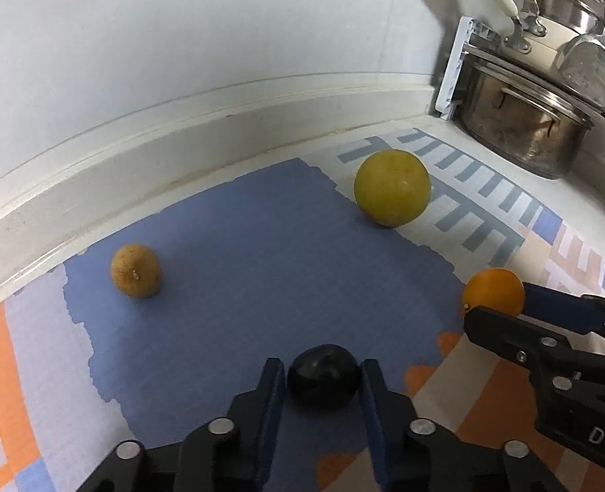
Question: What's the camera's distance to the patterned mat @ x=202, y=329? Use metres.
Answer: Around 0.137 metres.

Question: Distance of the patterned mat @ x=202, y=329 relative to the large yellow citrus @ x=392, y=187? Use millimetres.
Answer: Around 128 millimetres.

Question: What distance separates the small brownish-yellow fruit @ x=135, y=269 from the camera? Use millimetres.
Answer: Around 136 millimetres.

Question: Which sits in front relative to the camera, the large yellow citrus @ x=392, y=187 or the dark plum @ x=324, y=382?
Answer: The dark plum.

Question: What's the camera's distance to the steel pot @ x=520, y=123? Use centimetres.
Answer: Around 30.4 centimetres.

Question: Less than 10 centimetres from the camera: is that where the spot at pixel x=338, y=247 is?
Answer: No.

